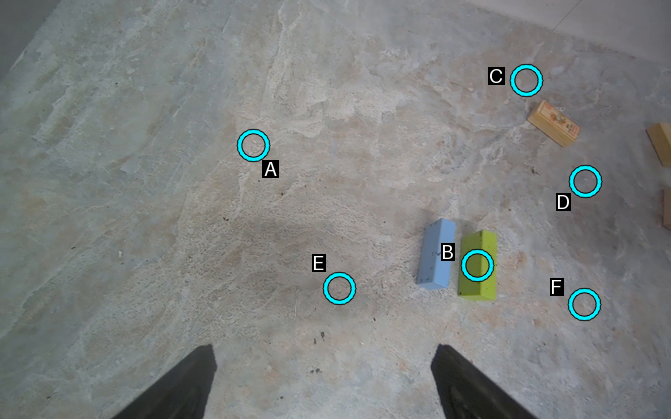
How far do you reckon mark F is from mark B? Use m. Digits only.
0.150
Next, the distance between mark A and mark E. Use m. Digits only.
0.166
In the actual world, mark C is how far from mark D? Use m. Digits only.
0.158
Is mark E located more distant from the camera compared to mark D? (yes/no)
No
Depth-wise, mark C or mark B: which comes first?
mark B
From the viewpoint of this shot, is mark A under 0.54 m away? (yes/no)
Yes
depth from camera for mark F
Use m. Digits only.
0.255
